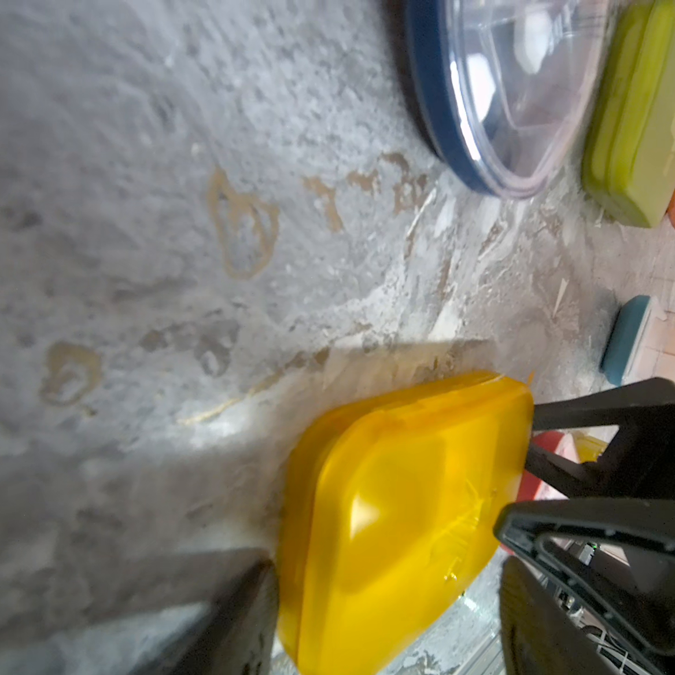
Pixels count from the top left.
Input: Work out how far the gripper fingertips are from the lid at <506, 59>.
Output: 4.7 in.
